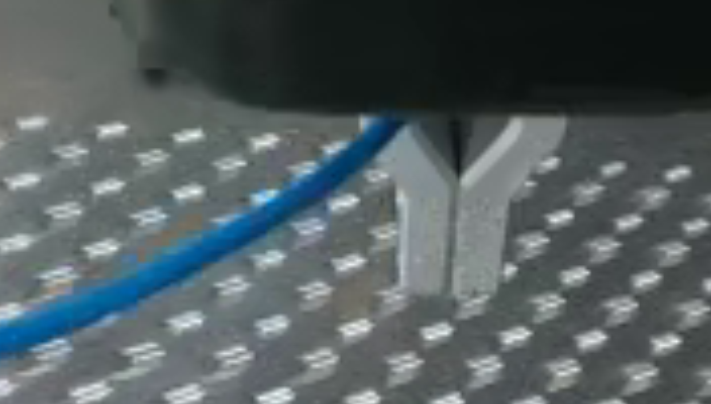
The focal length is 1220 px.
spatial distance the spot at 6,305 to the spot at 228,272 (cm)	5
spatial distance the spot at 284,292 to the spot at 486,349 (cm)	5
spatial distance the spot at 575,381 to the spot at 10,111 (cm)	16
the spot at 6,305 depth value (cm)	27
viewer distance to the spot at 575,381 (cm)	29
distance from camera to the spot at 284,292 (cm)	29
